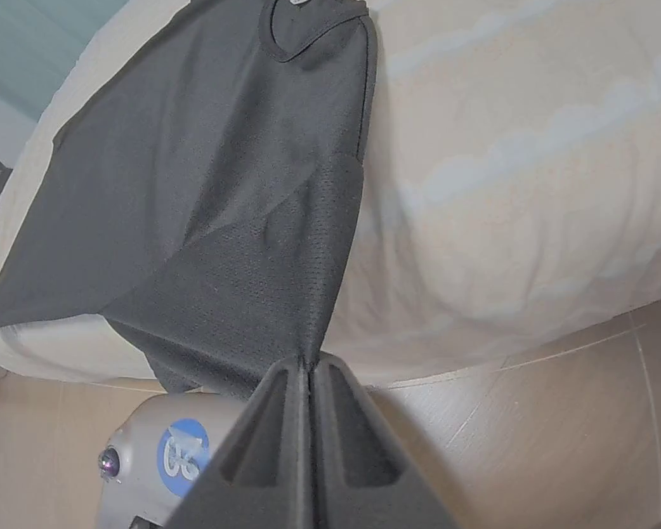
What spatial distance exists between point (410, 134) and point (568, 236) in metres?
0.08

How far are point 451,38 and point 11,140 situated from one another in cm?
288.6

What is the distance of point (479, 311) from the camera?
159mm

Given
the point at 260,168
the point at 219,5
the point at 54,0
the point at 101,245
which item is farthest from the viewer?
the point at 54,0

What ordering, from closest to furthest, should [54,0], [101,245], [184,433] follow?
[101,245] < [184,433] < [54,0]

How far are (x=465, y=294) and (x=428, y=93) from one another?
9.9 centimetres

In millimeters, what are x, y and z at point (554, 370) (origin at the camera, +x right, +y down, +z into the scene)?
(317, 163, 424)

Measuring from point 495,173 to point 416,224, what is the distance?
40 mm

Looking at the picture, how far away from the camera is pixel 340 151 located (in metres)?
0.15

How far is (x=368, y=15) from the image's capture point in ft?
0.58

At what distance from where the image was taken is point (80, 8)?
1135 millimetres

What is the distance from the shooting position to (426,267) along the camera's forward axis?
0.473 feet

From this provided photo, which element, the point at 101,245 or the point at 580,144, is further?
the point at 101,245

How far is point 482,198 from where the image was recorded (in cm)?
12.8

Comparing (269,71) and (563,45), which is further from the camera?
(269,71)

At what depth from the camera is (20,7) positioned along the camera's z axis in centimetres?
98.2

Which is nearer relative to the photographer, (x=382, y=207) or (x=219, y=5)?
(x=382, y=207)

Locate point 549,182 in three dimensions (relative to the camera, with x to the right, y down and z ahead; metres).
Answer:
(0.089, -0.029, 0.117)

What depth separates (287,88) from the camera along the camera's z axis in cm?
19.9

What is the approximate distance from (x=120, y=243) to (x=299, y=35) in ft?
0.76

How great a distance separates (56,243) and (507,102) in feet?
1.50

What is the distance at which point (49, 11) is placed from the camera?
1077 millimetres

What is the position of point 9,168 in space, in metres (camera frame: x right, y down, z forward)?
(-2.267, -0.549, 1.600)
